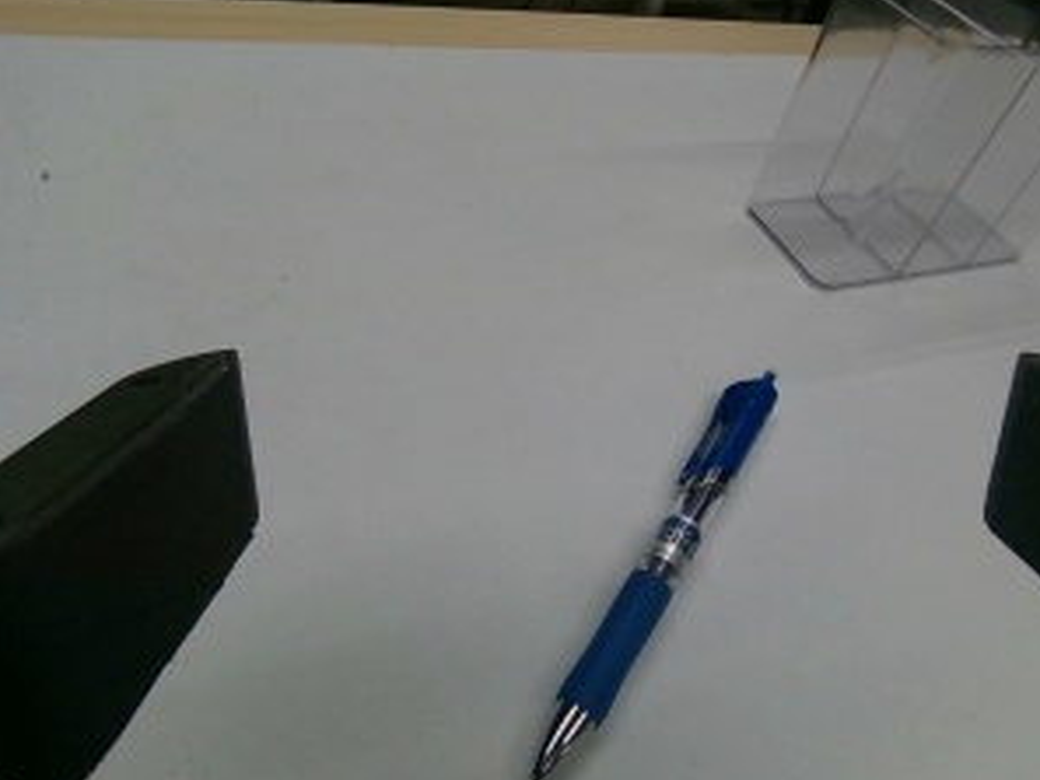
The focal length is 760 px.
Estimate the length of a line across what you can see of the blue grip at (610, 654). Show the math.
Actual size ≈ 3.6 cm
Edges: (581, 704), (656, 578)
Size in pixels = √((656 - 581)² + (704 - 578)²) = 147 px
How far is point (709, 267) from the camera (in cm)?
30.1
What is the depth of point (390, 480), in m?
0.20
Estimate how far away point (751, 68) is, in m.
0.45
